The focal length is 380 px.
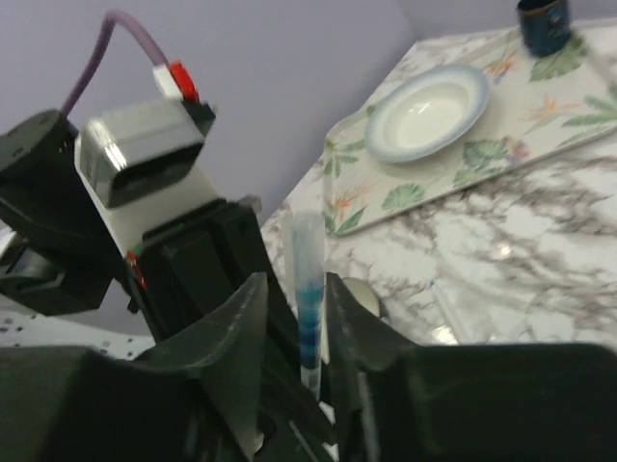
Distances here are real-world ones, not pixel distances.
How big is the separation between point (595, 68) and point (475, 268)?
1.094 feet

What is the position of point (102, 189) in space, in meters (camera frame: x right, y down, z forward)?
(-0.083, -0.018, 0.150)

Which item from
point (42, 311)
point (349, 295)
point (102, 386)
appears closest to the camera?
point (102, 386)

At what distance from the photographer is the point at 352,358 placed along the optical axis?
0.231 feet

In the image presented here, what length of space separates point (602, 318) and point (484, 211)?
18.6cm

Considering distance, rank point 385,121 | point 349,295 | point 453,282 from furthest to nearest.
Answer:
1. point 385,121
2. point 453,282
3. point 349,295

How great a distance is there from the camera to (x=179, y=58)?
629mm

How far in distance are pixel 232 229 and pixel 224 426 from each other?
0.397ft

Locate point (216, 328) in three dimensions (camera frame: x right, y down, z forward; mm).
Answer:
(-23, 23, 91)

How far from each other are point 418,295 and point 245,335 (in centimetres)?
42.3

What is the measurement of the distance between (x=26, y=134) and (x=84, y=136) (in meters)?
0.096

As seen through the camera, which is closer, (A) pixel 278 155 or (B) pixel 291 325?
(B) pixel 291 325

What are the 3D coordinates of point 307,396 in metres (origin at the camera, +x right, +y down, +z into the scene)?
(-0.002, 0.079, 0.182)

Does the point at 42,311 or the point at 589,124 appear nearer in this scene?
the point at 42,311

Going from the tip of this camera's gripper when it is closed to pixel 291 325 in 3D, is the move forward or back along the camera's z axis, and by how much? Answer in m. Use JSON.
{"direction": "forward", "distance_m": 0.046}

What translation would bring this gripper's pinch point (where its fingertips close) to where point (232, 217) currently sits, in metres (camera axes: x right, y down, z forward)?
(-0.033, -0.028, 0.039)

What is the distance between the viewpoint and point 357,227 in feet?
1.995

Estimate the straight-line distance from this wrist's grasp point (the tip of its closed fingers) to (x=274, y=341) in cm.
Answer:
5.3

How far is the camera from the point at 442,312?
45.3 cm

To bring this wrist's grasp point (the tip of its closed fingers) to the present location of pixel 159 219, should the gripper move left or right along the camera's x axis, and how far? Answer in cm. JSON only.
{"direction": "left", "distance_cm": 6.7}

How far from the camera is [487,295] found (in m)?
0.433

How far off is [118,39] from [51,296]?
0.481 metres

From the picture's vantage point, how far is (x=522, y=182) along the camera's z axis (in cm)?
48.8

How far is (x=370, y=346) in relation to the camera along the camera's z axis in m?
0.077

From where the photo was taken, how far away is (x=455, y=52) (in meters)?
0.735

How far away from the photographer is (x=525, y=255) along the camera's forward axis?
43.2 centimetres

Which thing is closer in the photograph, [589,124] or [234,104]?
[589,124]
